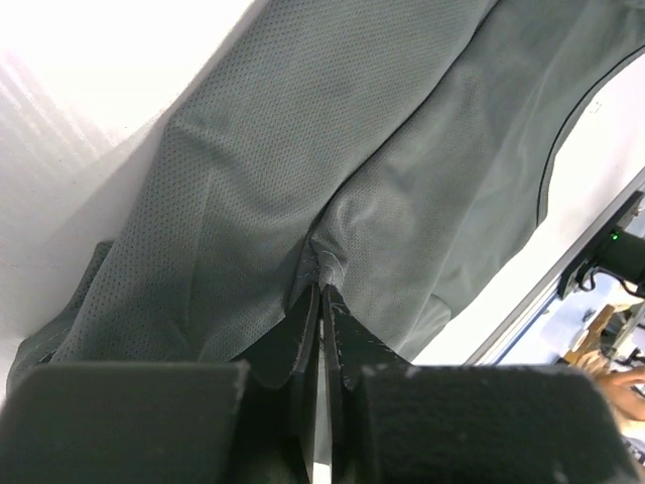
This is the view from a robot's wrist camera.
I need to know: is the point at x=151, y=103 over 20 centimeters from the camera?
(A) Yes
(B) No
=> B
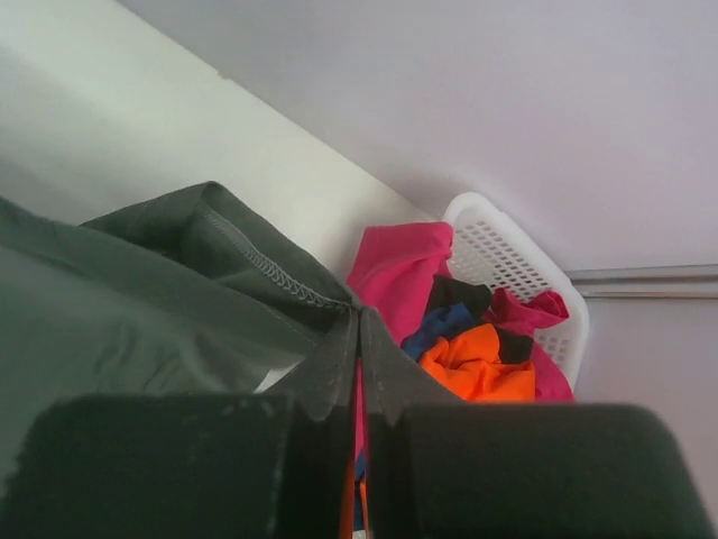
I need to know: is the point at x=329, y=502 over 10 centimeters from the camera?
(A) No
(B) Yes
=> A
